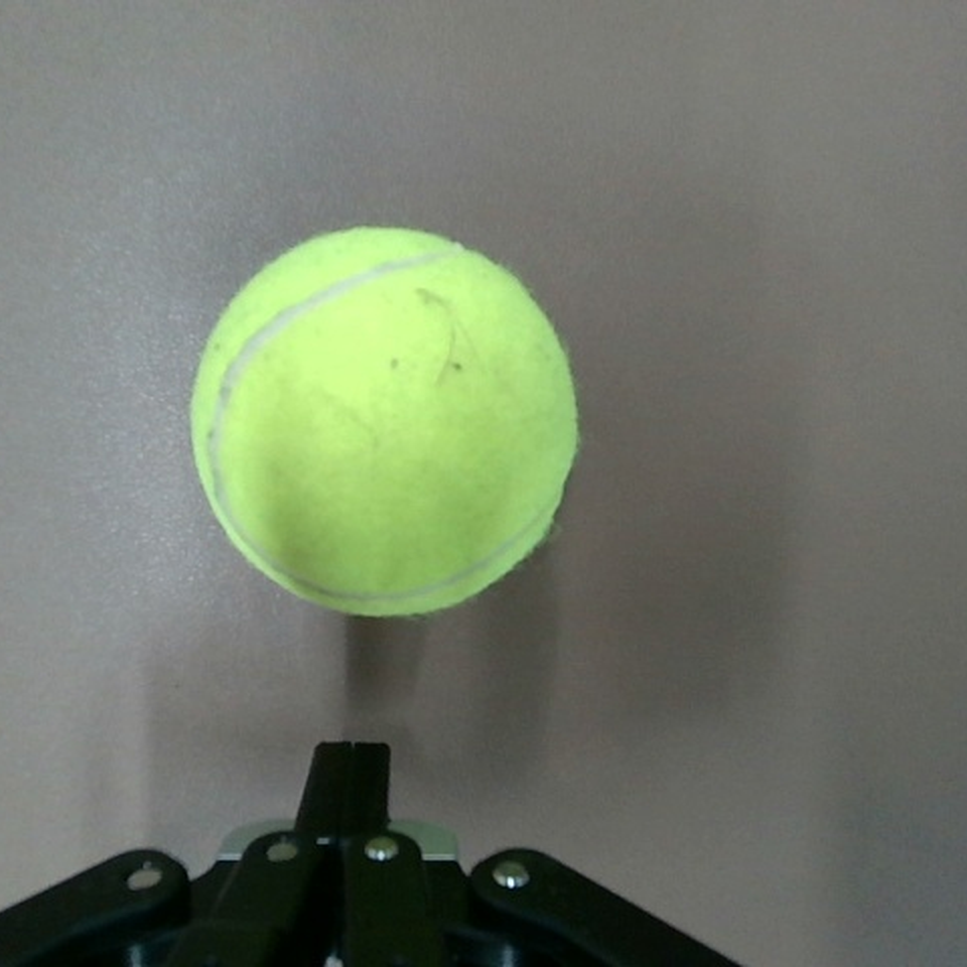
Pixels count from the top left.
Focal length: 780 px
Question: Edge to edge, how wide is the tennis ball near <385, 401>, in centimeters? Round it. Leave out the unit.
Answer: 6

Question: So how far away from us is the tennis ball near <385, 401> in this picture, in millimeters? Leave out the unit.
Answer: 110

